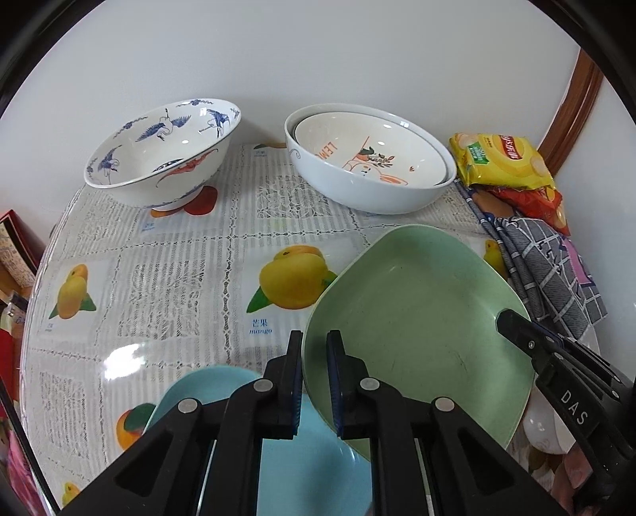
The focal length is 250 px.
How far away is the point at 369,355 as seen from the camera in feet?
0.447

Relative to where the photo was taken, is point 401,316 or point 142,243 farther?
point 142,243

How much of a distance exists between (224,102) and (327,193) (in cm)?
17.1

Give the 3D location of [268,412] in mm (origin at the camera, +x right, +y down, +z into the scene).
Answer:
(-15, 44, 70)

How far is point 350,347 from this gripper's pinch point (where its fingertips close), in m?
0.023

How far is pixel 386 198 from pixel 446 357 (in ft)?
0.460

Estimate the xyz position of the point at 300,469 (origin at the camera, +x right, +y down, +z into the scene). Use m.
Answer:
(-0.009, 0.127, 0.124)

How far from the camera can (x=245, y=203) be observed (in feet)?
0.800

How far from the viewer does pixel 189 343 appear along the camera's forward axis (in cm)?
16.4

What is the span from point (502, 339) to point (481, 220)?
212mm

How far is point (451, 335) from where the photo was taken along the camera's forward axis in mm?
145

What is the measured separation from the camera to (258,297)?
0.609ft

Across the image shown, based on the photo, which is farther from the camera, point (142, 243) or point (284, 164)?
point (284, 164)

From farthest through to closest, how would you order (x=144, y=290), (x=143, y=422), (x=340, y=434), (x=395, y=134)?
(x=395, y=134)
(x=144, y=290)
(x=143, y=422)
(x=340, y=434)

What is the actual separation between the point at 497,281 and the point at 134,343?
0.283m

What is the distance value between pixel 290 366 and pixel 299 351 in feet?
0.034

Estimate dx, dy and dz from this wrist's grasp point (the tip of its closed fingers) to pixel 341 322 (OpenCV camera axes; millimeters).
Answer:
(16, -8, 6)

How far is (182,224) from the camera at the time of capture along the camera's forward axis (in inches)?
8.74

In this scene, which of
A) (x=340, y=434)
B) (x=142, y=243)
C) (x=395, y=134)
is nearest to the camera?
(x=340, y=434)

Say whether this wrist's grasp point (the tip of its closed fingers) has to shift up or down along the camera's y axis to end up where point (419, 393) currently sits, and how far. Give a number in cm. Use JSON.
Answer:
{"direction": "down", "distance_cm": 3.8}

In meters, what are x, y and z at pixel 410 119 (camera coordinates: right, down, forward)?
(0.157, -0.257, 0.316)

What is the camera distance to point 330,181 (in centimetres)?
20.2

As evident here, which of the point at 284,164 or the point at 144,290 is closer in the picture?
the point at 144,290

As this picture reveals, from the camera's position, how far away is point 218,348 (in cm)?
16.7

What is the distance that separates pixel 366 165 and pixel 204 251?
21.9cm

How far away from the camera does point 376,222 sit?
24.8 cm

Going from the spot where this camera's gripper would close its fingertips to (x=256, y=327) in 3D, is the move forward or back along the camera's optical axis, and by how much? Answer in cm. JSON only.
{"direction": "forward", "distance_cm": 4.8}
